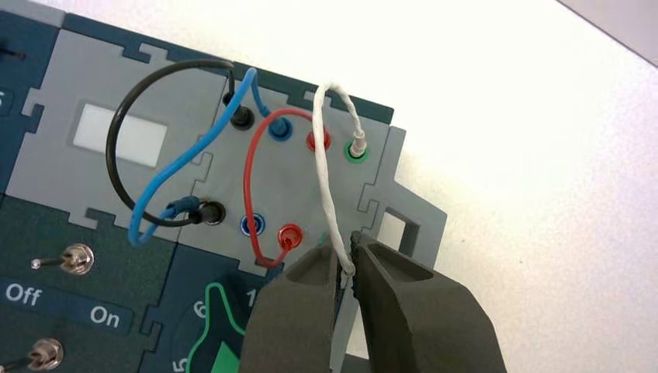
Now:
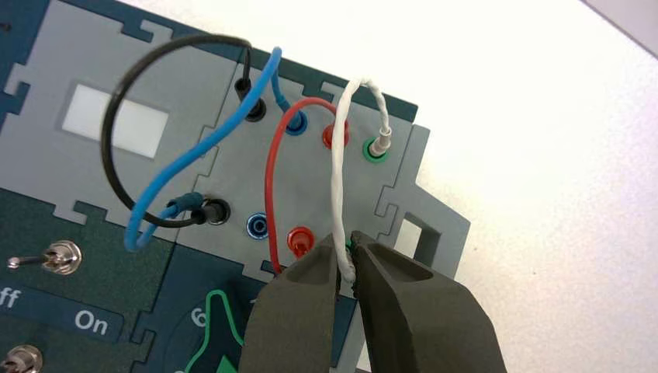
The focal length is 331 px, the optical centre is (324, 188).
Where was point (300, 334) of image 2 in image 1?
on the gripper
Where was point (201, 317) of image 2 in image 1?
[202, 309]
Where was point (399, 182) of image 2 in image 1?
[379, 179]
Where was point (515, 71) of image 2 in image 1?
[495, 70]
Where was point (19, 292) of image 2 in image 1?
[40, 291]
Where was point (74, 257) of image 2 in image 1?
[88, 258]
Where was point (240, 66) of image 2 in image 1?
[227, 82]
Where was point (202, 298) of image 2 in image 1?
[202, 292]
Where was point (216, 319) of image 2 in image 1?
[215, 309]
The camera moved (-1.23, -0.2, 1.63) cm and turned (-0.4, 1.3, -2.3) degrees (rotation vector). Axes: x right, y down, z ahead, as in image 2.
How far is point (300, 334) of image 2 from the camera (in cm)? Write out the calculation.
In image 1: it moves with the camera, so can't triangulate
Depth ≈ 7.0 cm
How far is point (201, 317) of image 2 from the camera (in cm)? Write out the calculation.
In image 1: (202, 309)
Lens distortion: small
Corrected for the turn = (202, 309) rotated by (0.4, -1.3, 2.3) degrees = (189, 302)
Shift in y = 302 − 317 = -15 px
Pixels from centre = 302 − 188 = 114 px
Depth = (focal length × move down − pixels from centre × move ahead) / shift = (331 × (-0.2) − 114 × 1.63) / (-15) = (-66.2 − 185.82) / (-15) = -252.02 / (-15) = 16.8 cm
